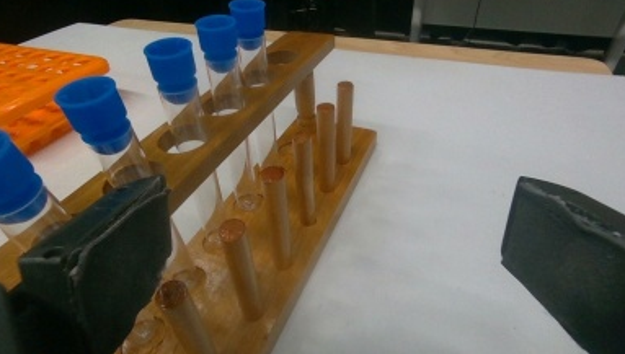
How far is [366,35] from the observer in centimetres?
177.0

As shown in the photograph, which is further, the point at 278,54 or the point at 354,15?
the point at 354,15

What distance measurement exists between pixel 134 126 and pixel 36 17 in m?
1.119

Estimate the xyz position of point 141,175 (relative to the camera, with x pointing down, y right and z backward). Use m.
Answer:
(0.000, -0.050, -0.100)

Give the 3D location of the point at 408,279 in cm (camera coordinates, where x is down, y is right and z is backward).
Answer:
(5.4, 5.0, -18.8)

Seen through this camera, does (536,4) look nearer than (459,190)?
No

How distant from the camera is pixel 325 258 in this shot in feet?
0.662

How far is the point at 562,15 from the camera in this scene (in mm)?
1406

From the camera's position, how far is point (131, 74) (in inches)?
16.65

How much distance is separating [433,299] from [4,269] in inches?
6.69

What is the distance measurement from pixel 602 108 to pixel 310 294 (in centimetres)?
29.7

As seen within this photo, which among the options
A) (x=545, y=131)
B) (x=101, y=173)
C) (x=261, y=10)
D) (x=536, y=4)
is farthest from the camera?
(x=536, y=4)

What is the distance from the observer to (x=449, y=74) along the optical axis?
372 millimetres

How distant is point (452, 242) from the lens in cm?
20.5

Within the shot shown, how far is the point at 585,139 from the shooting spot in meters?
0.272

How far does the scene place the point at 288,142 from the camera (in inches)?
10.43

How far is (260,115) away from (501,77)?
295 millimetres
